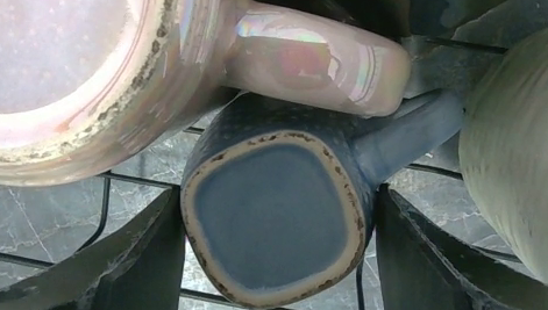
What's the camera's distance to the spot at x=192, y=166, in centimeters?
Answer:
12.6 cm.
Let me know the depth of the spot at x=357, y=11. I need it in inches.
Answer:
4.5 in.
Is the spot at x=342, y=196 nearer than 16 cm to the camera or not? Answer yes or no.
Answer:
Yes.
